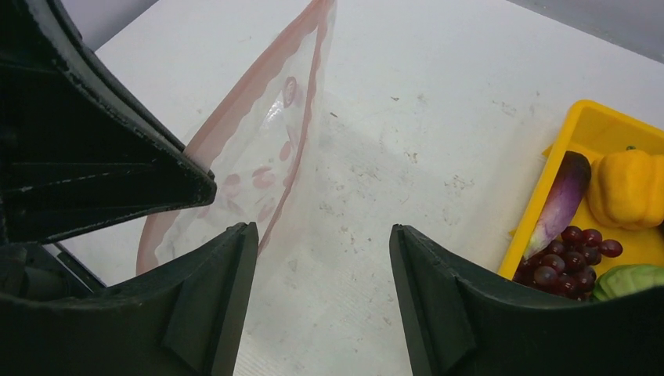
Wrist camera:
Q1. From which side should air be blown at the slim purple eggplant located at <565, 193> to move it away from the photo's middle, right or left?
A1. Left

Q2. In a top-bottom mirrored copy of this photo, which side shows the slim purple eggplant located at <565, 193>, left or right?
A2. Right

